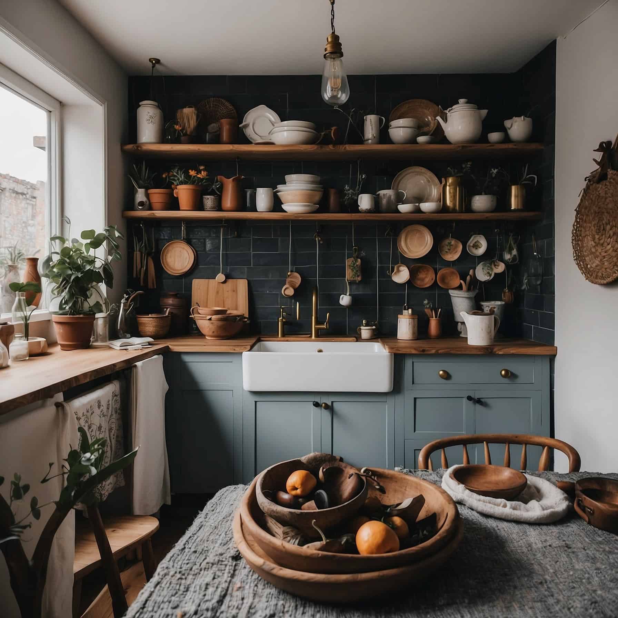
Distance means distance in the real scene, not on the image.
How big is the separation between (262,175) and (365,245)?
83cm

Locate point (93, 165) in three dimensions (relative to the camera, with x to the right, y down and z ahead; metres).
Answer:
(-1.25, -0.84, 2.98)

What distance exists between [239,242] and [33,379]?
1869 millimetres

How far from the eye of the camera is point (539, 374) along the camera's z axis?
113 inches

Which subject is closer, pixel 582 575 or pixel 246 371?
pixel 582 575

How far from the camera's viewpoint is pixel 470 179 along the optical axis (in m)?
3.38

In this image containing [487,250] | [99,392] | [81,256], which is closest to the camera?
[99,392]

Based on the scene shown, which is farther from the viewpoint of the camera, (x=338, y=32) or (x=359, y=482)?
(x=338, y=32)

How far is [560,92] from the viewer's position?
283cm

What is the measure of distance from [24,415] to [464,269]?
8.91 feet

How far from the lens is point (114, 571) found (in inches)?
50.1

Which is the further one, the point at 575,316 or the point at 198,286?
the point at 198,286

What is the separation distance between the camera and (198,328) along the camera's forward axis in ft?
11.0

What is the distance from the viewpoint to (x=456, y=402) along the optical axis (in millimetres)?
2840

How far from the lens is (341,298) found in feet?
11.0

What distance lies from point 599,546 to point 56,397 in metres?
1.63

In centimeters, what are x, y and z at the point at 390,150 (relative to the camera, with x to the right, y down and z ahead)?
(49, -95, 308)

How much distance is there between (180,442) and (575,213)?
8.06ft

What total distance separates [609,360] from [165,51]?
9.56ft

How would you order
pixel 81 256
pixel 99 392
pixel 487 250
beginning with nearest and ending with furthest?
pixel 99 392 → pixel 81 256 → pixel 487 250

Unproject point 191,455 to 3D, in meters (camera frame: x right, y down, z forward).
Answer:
(-0.65, 0.82, 2.86)

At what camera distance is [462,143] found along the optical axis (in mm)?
3061

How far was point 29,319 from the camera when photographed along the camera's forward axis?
2545 millimetres
